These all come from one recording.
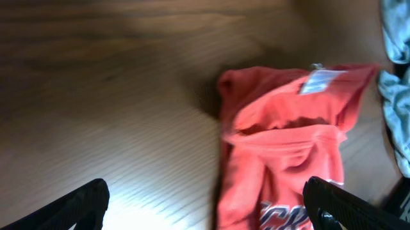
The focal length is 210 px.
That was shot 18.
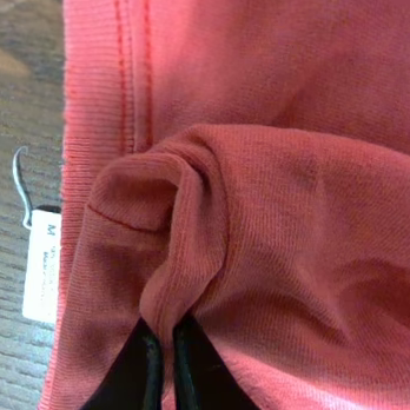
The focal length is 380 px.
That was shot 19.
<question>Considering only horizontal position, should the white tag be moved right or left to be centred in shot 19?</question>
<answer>right</answer>
